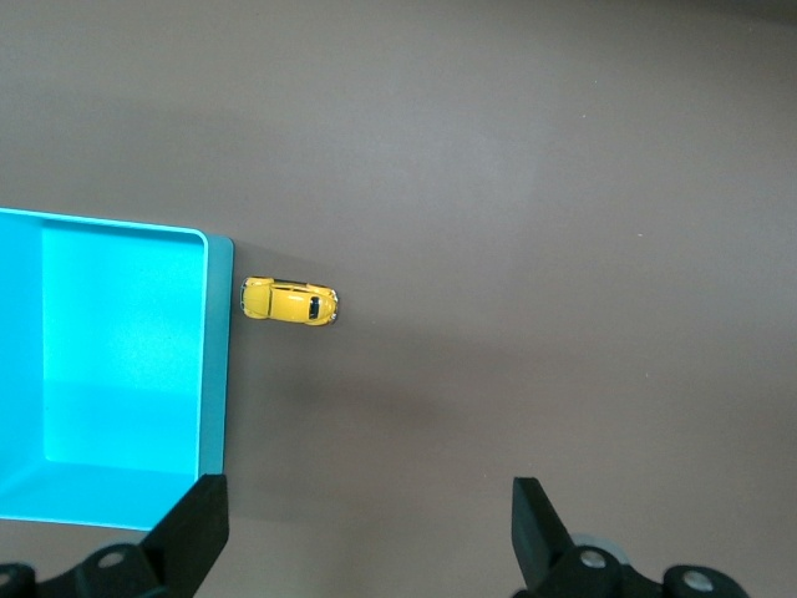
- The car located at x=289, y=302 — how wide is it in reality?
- Around 43 mm
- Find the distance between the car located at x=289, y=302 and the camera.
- Around 535 mm
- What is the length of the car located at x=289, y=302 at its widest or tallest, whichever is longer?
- Around 111 mm
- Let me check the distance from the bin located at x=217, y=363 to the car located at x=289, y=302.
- Around 105 mm
